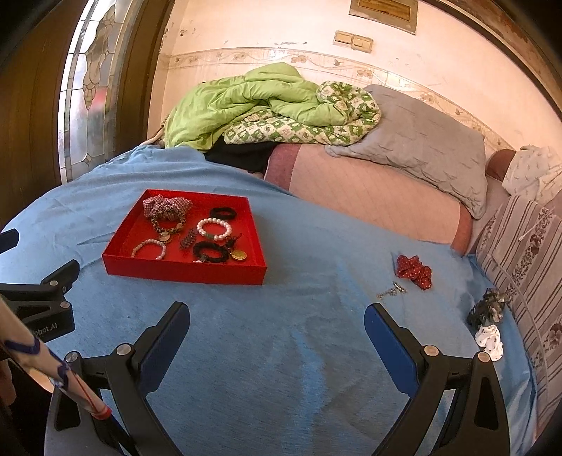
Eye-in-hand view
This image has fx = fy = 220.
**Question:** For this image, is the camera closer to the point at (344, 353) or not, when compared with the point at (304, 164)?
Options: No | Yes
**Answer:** Yes

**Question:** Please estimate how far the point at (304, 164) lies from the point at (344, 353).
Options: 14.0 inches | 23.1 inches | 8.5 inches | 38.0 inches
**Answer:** 23.1 inches

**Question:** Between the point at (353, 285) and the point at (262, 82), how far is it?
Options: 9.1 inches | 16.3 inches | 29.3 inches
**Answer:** 29.3 inches

